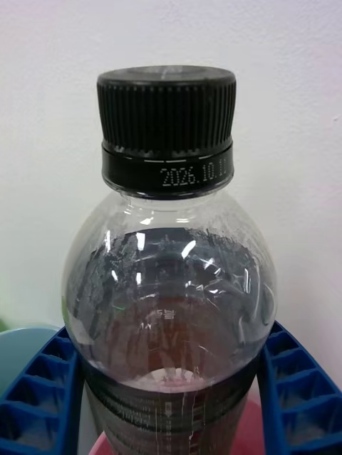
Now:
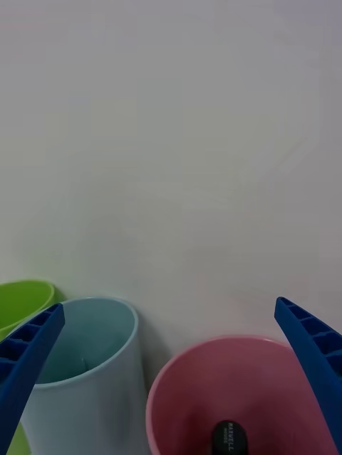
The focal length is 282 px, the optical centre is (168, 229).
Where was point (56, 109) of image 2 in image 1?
out of view
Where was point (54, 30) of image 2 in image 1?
out of view
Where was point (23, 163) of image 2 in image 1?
out of view
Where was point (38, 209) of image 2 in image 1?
out of view
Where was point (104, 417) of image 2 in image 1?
out of view
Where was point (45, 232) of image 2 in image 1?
out of view
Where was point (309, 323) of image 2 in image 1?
on the gripper
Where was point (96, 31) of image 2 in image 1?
out of view
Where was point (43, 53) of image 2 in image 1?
out of view
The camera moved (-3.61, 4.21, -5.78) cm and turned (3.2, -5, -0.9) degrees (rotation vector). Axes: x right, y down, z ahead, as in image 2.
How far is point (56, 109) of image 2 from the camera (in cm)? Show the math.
Match in image 1: out of view, so can't triangulate
Depth ≈ 36.1 cm
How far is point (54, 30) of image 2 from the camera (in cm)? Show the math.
Match in image 1: out of view, so can't triangulate
Depth ≈ 33.0 cm
